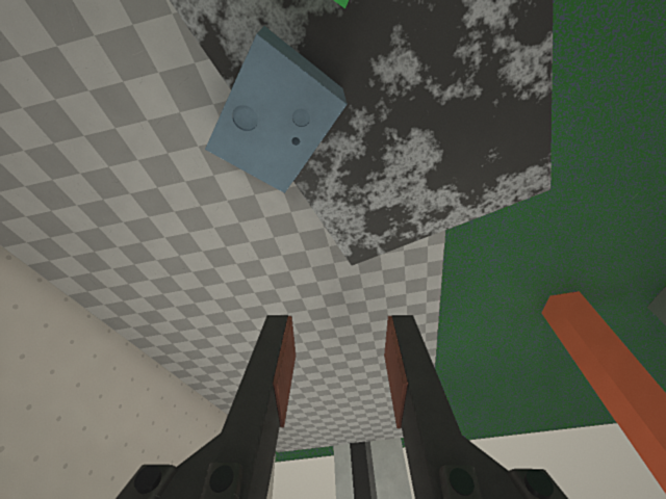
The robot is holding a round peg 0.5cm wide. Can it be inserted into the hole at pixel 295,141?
yes
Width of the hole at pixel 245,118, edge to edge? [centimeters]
about 2.6cm
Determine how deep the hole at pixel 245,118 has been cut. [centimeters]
about 0.5cm
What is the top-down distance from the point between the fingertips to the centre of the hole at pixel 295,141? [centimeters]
about 4.4cm
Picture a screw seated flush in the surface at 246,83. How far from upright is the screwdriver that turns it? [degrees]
about 0 deg
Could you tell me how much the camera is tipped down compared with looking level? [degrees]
about 47 deg
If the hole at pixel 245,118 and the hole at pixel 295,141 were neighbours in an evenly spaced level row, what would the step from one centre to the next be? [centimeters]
about 5.6cm
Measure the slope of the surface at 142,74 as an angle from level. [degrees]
about 0 deg
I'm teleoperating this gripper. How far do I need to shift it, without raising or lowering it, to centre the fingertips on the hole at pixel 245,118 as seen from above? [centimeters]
about 8.0cm
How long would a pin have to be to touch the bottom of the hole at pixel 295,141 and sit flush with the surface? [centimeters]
about 0.7cm
